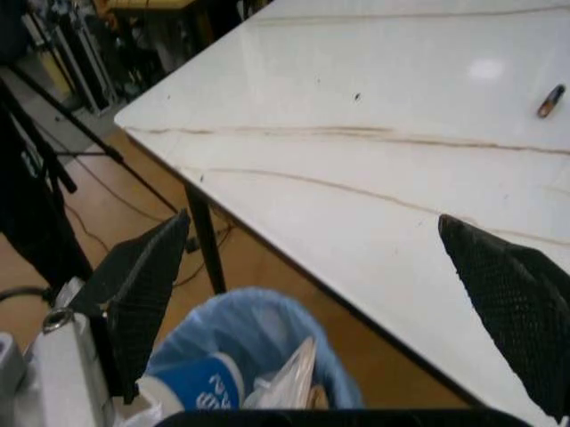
Give me the direct distance from the surface at (431, 158) to the surface at (123, 22).
A: 521.1 centimetres
B: 259.0 centimetres

B: 259.0 centimetres

What is the distance between the camera and the surface at (431, 158)?
A: 68.1 centimetres
B: 33.2 centimetres
C: 139.8 centimetres

B: 33.2 centimetres

closer one? the surface at (467, 197) / the surface at (77, 206)
A: the surface at (77, 206)
B: the surface at (467, 197)

B: the surface at (467, 197)

distance the surface at (467, 197) and the surface at (252, 61)
A: 96.5 centimetres
B: 190.0 centimetres
C: 49.0 centimetres
D: 374.1 centimetres

C: 49.0 centimetres

How far away does the surface at (123, 22) sit from the point where this was shot?
A: 222.5 centimetres
B: 473.9 centimetres

A: 222.5 centimetres

